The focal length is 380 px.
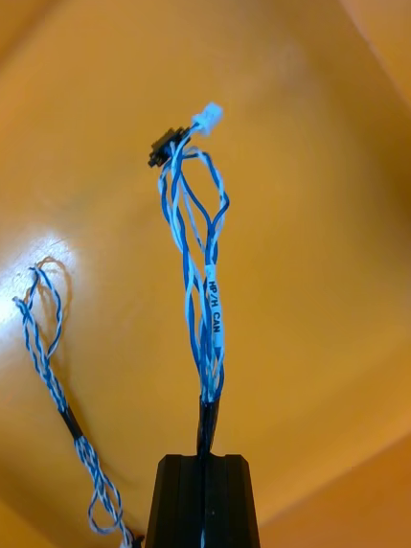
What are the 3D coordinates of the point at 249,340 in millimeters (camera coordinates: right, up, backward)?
(22, -34, -190)

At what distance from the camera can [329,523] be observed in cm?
19.6

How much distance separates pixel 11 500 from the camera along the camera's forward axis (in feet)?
0.731

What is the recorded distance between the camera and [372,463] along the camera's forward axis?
205 millimetres

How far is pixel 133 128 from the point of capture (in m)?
0.166

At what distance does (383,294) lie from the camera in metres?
0.183

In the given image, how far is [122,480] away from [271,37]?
0.238 metres

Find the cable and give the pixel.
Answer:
(203, 262)

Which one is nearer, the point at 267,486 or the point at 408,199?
the point at 408,199

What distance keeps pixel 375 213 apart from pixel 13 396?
207mm

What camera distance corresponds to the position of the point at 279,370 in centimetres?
19.4

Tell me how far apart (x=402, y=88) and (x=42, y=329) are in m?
0.200

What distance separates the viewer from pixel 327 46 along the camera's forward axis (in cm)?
15.6

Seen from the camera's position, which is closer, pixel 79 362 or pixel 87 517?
pixel 79 362

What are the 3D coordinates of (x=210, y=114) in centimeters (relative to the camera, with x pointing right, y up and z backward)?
(0.2, 6.8, -16.3)

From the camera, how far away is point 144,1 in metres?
0.153

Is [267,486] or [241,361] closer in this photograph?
[241,361]

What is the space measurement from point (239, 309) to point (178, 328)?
3.1 centimetres
